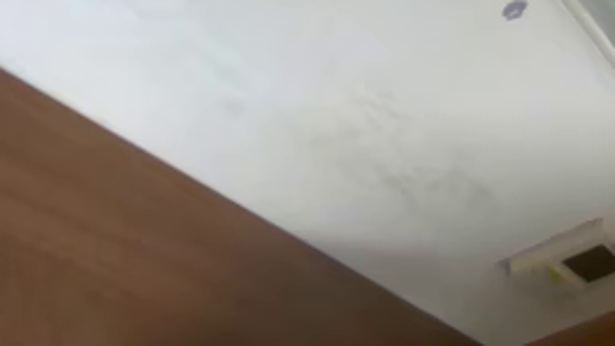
How far into the scene is the point at column 567, row 314, counting from the camera, in inches? No need to be exact. Say it as you would aloud.
Forty-one inches.
What's the depth of the point at column 277, row 258 in this frame, in inches? No need to be exact. Say it as you would aloud.
Thirty-one inches.
Depth to the point at column 590, row 298, please. I need it in inches. No need to be exact. Say it as you would aloud.
Thirty-nine inches.
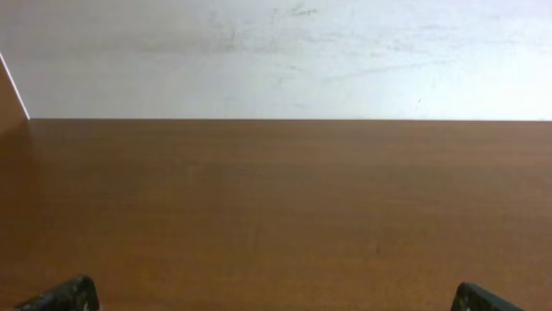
How far into the scene is the point at column 466, row 161, counting from the camera, in inches? No need to be exact. Say it as you would aloud.
Nineteen inches.
What's the depth of the point at column 310, row 198 in this frame, in inches? No need to be exact. Say it as you would aloud.
Seventeen inches.
Depth to the point at column 507, row 239, please. I need it in inches. No need to be exact. Say it as you would aloud.
Fourteen inches.
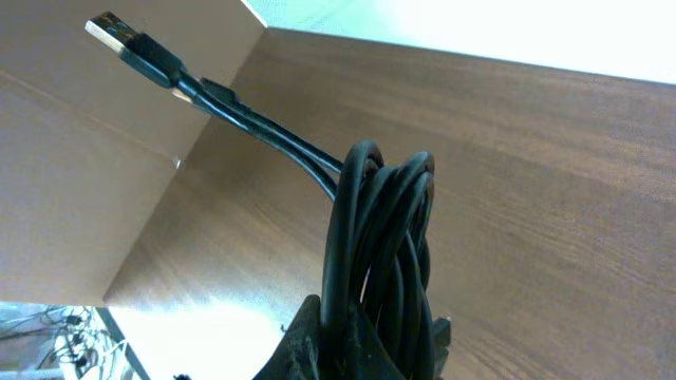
How far into the scene is the point at column 130, row 215, counting from the camera, in inches? No need to be exact. Say it as you would aloud.
Thirty-two inches.
What's the depth of the point at column 35, row 273 in this frame, in inches? No need to be exact. Say it as you would aloud.
Twenty-eight inches.
Depth to the point at column 547, row 117, please. I need it in inches. No need to be exact. Say it as you would aloud.
Nineteen inches.
